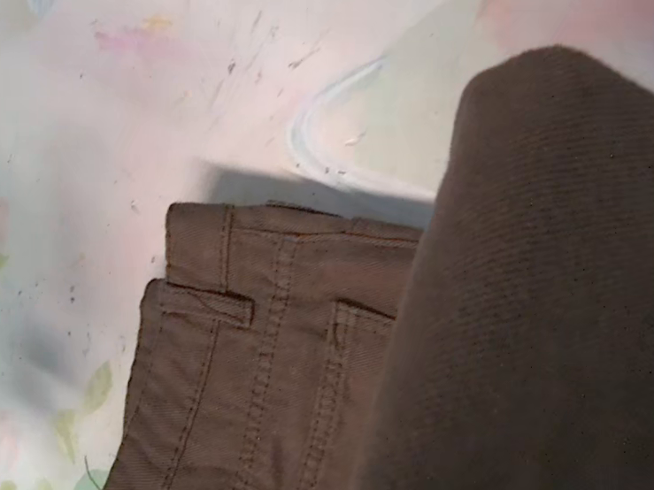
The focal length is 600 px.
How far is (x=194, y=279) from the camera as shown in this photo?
330 mm

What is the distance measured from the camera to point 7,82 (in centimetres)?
42.9

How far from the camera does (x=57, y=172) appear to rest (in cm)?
40.3

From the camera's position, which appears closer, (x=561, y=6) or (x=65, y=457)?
(x=561, y=6)

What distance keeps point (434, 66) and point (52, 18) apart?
27.5cm

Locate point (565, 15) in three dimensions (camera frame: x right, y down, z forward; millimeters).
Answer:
(125, -112, 306)

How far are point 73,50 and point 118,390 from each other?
0.217m

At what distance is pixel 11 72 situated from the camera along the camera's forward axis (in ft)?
1.408

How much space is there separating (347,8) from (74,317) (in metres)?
0.244

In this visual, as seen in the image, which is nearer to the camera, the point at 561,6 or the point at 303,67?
the point at 561,6

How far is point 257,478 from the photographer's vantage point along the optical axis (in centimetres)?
29.6

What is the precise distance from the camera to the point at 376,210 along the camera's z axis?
325 mm

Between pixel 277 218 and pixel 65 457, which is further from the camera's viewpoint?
pixel 65 457

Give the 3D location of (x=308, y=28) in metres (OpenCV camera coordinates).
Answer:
(-0.010, -0.120, 0.356)

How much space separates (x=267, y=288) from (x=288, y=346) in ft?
0.101

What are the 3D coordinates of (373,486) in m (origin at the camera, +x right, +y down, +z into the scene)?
(0.007, 0.035, 0.091)

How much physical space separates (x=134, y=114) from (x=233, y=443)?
8.14 inches

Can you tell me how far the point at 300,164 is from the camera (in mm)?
345

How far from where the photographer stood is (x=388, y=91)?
0.333 m

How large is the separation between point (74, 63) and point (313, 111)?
0.595ft

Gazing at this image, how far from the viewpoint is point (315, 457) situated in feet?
0.939
